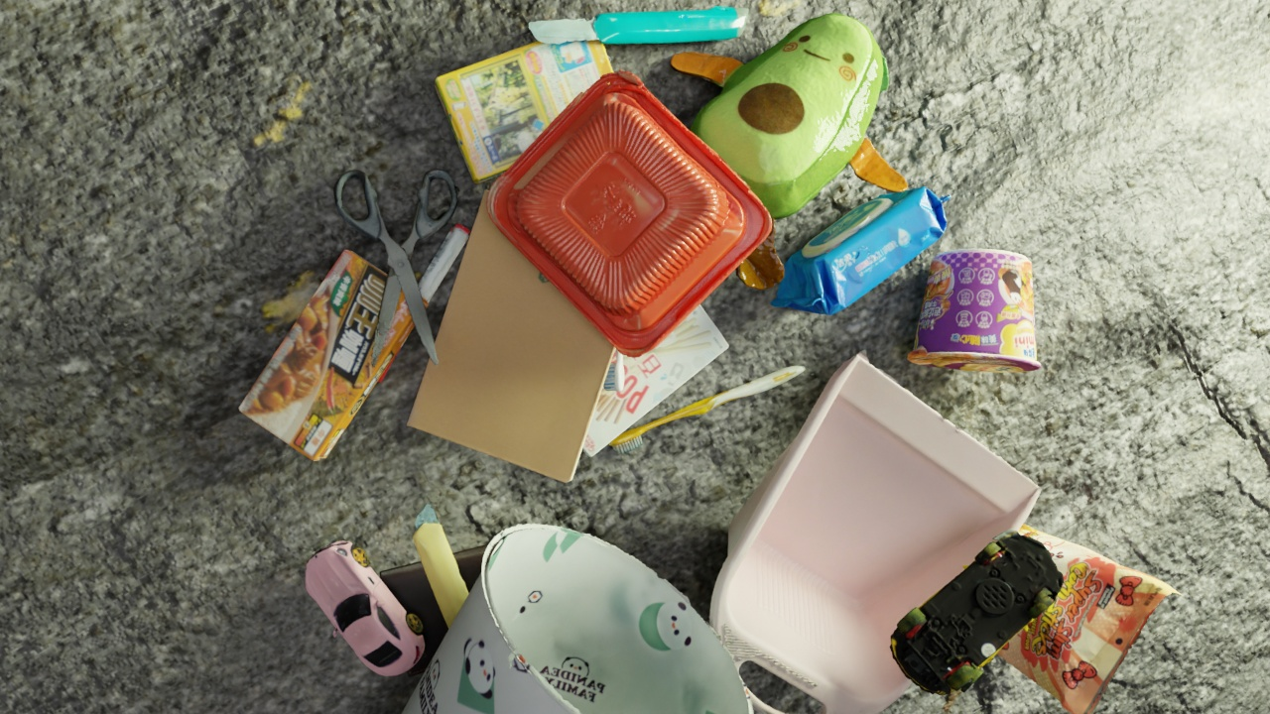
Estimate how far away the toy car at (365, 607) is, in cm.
73.9
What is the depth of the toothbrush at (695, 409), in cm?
80.9
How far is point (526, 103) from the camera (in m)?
0.728
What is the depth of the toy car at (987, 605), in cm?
74.6
